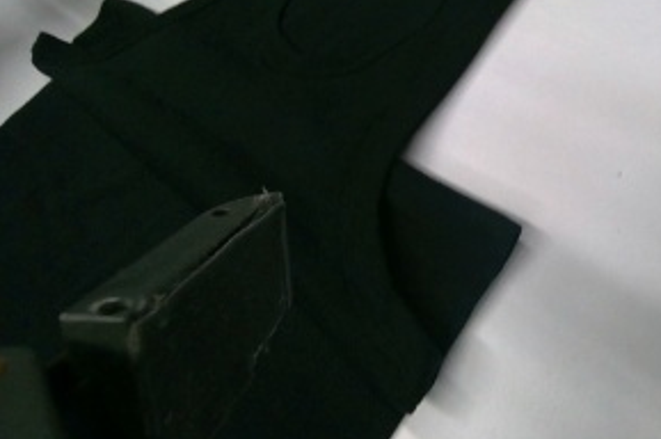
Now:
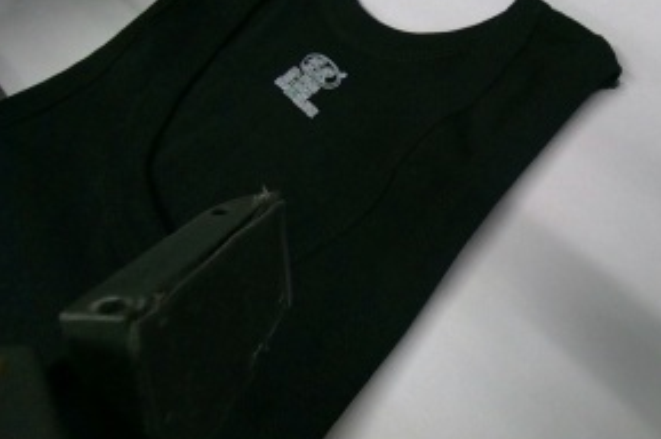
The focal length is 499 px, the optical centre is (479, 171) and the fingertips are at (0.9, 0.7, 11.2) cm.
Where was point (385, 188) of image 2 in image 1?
[441, 5]
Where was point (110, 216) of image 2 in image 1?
[258, 53]
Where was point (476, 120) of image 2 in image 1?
out of view
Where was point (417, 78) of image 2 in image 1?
out of view
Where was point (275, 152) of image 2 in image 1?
[365, 3]
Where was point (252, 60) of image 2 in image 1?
out of view
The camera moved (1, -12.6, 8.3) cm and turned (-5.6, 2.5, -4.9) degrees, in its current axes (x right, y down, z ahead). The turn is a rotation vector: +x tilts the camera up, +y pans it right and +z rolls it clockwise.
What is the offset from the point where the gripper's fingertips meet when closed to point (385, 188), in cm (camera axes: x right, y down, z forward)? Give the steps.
In image 1: (441, 5)
Lens distortion: small
Corrected for the turn = (441, 5) rotated by (5.6, -2.5, 4.9) degrees = (434, -56)
Shift in y = -56 − 188 = -244 px
Pixels from centre = -56 − 171 = -227 px
Depth = (focal length × move down − pixels from centre × move ahead) / shift = (499 × (-12.6) − (-227) × 8.3) / (-244) = (-6287.4 − (-1884.1)) / (-244) = -4403.3 / (-244) = 18.0 cm
Right of the camera = (x − centre x) × depth / focal length = (385 − 479) × 18.0 / 499 = -3.4 cm
Down from the camera = (y − centre y) × depth / focal length = (188 − 171) × 18.0 / 499 = 0.6 cm
From the fingertips = (right, down, depth) − fingertips = (-3.4, 0.6, 18.0) − (0.9, 0.7, 11.2) = (-4.3, -0.1, 6.8) cm
Is that point where the fingertips would close? no
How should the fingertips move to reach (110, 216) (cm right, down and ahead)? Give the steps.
In image 1: (258, 53)
Lens distortion: small
Corrected for the turn = (258, 53) rotated by (5.6, -2.5, 4.9) degrees = (238, -24)
Shift in y = -24 − 216 = -240 px
Pixels from centre = -24 − 171 = -195 px
Depth = (focal length × move down − pixels from centre × move ahead) / shift = (499 × (-12.6) − (-195) × 8.3) / (-240) = (-6287.4 − (-1618.5)) / (-240) = -4668.9 / (-240) = 19.5 cm
Right of the camera ≈ -14.6 cm
Down from the camera ≈ 1.8 cm
From the fingertips = (right, down, depth) − fingertips = (-14.6, 1.8, 19.5) − (0.9, 0.7, 11.2) = (-15.5, 1.1, 8.3) cm
Is that point where the fingertips would close? no
